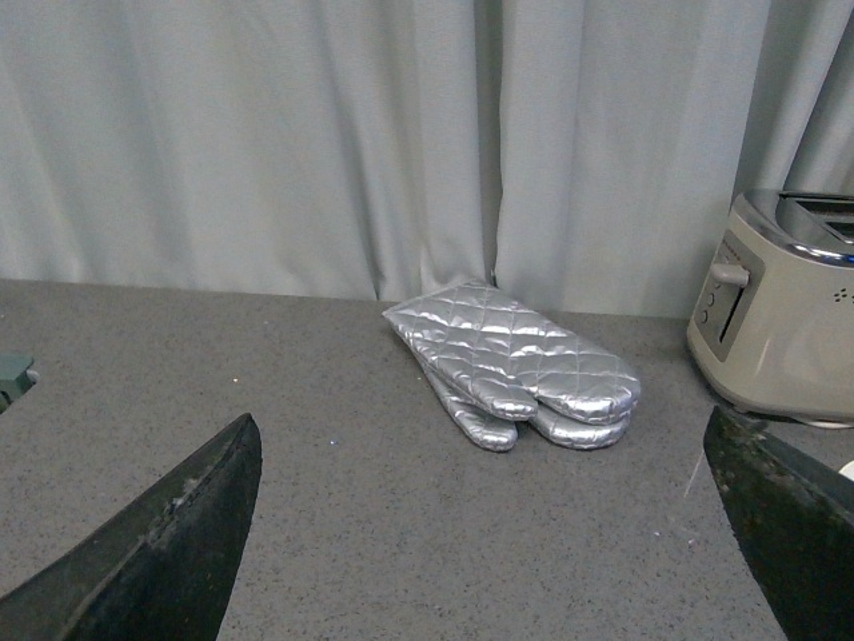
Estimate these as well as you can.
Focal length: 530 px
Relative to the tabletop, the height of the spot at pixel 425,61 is 294 mm.
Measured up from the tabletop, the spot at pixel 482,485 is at 0 mm.
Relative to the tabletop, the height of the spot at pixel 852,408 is 31 mm.
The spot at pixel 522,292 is 31 mm above the tabletop.
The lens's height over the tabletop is 354 mm.
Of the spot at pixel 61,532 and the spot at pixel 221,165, the spot at pixel 221,165 is higher.
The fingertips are 284 mm off the tabletop.
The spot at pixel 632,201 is 156 mm above the tabletop.
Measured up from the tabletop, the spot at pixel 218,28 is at 315 mm.
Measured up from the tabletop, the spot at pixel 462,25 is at 327 mm.
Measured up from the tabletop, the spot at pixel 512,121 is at 241 mm.
